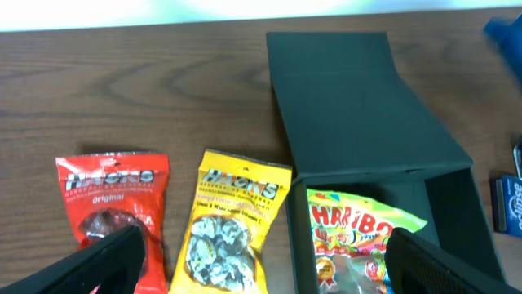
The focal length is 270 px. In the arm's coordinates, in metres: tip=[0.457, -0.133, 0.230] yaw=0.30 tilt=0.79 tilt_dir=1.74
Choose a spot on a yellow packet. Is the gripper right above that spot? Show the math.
Yellow packet: pixel (243, 184)
Going straight down, the gripper lands at: (238, 238)
Offset right in the picture ≈ 0.004 m
Offset up in the picture ≈ 0.060 m
Picture right, in the arm's axes = (cos(yaw), sin(yaw)) = (cos(0.30), sin(0.30)) = (0.955, 0.296)
Picture up, in the arm's axes = (-sin(yaw), cos(yaw)) = (-0.296, 0.955)
Move = offset right × picture right + offset up × picture up = 0.004 × (0.955, 0.296) + 0.060 × (-0.296, 0.955) = (-0.014, 0.058) m
New position = tip + move = (0.457, -0.133) + (-0.014, 0.058) = (0.443, -0.075) m
Length of the move = √((-0.014)² + 0.058²) = 0.060 m
Lined up (within 0.02 m)? 0.060 ≥ 0.02, so no
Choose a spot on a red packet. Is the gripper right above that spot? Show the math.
Red packet: pixel (112, 183)
Going straight down, the gripper lands at: (238, 238)
Offset right in the picture ≈ -0.139 m
Offset up in the picture ≈ 0.055 m
Picture right, in the arm's axes = (cos(yaw), sin(yaw)) = (cos(0.30), sin(0.30)) = (0.955, 0.296)
Picture up, in the arm's axes = (-sin(yaw), cos(yaw)) = (-0.296, 0.955)
Move = offset right × picture right + offset up × picture up = -0.139 × (0.955, 0.296) + 0.055 × (-0.296, 0.955) = (-0.149, 0.011) m
New position = tip + move = (0.457, -0.133) + (-0.149, 0.011) = (0.308, -0.122) m
Length of the move = √((-0.149)² + 0.011²) = 0.149 m
Lined up (within 0.02 m)? 0.149 ≥ 0.02, so no
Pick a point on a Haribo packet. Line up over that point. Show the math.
Haribo packet: pixel (354, 221)
Going straight down, the gripper lands at: (238, 238)
Offset right in the picture ≈ 0.131 m
Offset up in the picture ≈ 0.019 m
Picture right, in the arm's axes = (cos(yaw), sin(yaw)) = (cos(0.30), sin(0.30)) = (0.955, 0.296)
Picture up, in the arm's axes = (-sin(yaw), cos(yaw)) = (-0.296, 0.955)
Move = offset right × picture right + offset up × picture up = 0.131 × (0.955, 0.296) + 0.019 × (-0.296, 0.955) = (0.119, 0.057) m
New position = tip + move = (0.457, -0.133) + (0.119, 0.057) = (0.576, -0.076) m
Length of the move = √(0.119² + 0.057²) = 0.132 m
Lined up already (within 0.02 m)? 0.132 ≥ 0.02, so no
